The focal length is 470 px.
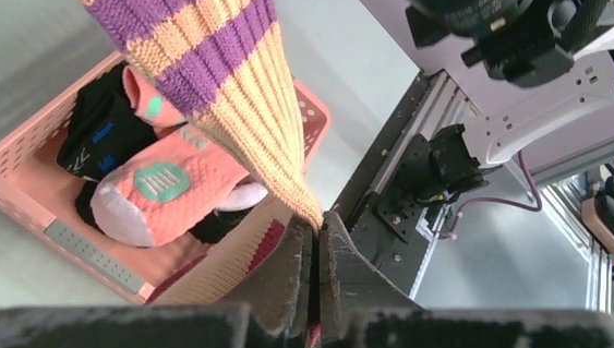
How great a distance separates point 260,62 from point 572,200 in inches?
43.02

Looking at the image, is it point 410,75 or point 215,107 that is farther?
point 410,75

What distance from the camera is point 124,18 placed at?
0.102 metres

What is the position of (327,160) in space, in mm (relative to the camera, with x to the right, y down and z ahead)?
(29, -18, 643)

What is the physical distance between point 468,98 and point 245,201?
24.90 inches

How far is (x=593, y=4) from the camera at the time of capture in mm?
226

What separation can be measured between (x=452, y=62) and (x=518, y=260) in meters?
0.388

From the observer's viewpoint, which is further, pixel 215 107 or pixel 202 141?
pixel 202 141

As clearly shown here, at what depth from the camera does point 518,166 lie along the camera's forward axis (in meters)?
0.943

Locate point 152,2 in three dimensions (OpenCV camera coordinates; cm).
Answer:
(-3.4, -3.8, 10.5)

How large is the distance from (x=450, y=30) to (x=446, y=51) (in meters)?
0.722

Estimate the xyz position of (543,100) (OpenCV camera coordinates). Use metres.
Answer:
(0.259, -0.080, 0.500)

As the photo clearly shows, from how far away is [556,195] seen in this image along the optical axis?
0.995 meters

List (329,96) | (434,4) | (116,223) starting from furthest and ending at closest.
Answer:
(329,96), (116,223), (434,4)

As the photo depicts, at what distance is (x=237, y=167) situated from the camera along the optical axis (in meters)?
0.463

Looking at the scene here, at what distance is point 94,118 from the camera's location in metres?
0.406

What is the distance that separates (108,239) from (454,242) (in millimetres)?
510

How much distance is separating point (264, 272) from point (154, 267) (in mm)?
384

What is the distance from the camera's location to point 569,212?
1.003m

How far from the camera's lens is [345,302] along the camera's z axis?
7.7cm

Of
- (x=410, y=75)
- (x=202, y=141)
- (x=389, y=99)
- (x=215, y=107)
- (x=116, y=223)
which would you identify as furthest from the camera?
(x=410, y=75)

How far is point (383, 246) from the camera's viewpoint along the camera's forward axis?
2.072 feet

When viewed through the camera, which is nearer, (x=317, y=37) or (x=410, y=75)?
(x=317, y=37)
